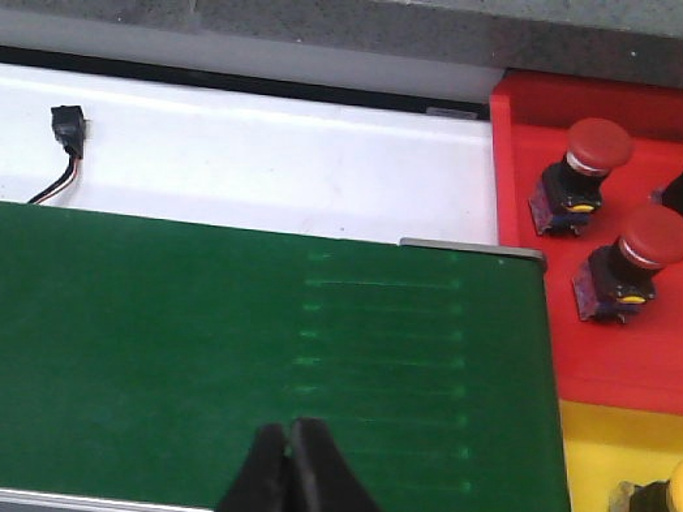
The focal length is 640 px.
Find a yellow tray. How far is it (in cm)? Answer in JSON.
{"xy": [611, 443], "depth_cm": 35.9}
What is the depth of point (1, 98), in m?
0.475
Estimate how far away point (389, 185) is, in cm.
45.1
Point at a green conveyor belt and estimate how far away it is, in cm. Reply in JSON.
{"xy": [64, 351], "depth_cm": 30.3}
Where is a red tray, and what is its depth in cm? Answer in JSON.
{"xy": [647, 364], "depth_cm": 38.6}
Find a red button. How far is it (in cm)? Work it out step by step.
Location: (600, 143)
Edge pixels: (568, 143), (631, 143)
Size in the image = 631 - 568 = 63 px
Physical size ≈ 3.5 cm
Depth = focal length × physical size / size in the image = 640 × 3.5 / 63 = 35.6 cm
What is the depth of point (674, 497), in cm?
27.9
